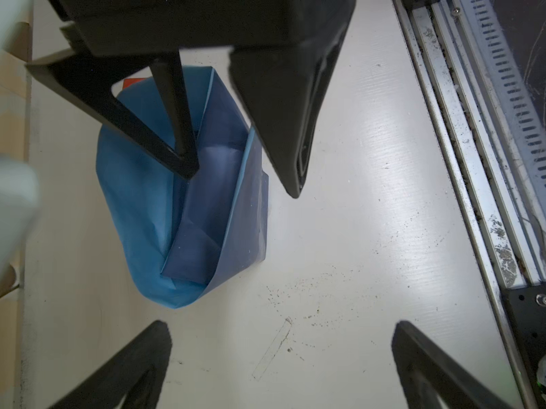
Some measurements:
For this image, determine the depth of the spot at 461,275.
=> 11.5 in
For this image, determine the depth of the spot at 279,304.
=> 12.8 in
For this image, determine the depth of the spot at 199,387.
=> 13.0 in
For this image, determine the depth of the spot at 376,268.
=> 12.2 in
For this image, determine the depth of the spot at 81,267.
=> 15.5 in
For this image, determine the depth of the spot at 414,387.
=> 3.1 in
